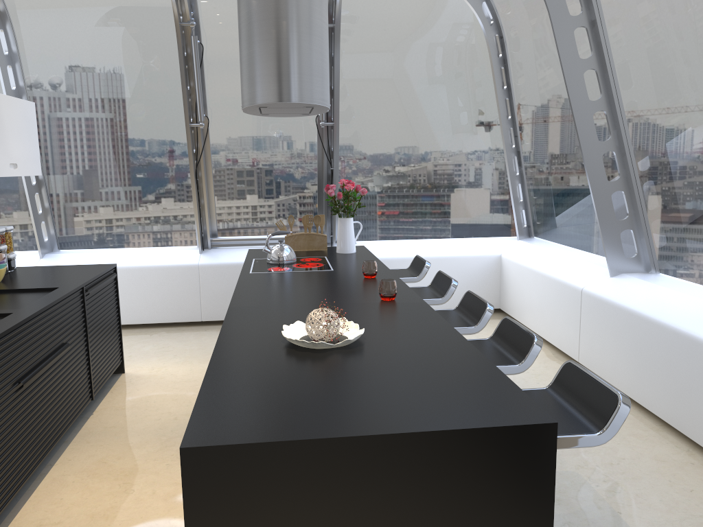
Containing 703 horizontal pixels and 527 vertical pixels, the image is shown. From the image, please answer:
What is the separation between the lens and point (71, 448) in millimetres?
3444

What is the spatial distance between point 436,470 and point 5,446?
2053mm

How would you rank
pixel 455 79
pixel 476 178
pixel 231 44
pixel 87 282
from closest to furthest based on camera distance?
pixel 87 282 → pixel 231 44 → pixel 455 79 → pixel 476 178

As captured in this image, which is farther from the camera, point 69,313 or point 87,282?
point 87,282

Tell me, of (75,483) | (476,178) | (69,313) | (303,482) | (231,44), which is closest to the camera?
(303,482)

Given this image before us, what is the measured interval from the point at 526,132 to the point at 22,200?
16.5ft

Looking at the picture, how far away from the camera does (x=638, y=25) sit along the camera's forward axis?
378 cm

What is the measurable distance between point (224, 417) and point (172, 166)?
15.6 ft

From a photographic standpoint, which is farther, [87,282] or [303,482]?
[87,282]

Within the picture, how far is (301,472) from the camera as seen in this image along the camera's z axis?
159 centimetres

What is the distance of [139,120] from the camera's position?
581 centimetres

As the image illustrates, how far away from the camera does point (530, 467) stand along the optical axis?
1.67m

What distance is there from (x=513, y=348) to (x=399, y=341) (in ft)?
1.75

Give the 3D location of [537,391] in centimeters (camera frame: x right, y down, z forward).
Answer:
(67, 46, 219)

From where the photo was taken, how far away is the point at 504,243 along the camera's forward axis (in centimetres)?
650

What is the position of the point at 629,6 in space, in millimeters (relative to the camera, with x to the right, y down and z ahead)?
(1737, -1608, 3808)

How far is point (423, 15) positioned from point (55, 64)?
11.1 feet

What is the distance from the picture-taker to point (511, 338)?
268 cm

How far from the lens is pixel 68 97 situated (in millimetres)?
5650

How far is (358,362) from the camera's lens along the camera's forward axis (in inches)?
86.2

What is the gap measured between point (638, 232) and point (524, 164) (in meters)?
2.05

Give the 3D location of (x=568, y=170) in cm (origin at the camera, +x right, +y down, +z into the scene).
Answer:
(192, -82, 537)

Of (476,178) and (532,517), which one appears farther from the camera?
(476,178)
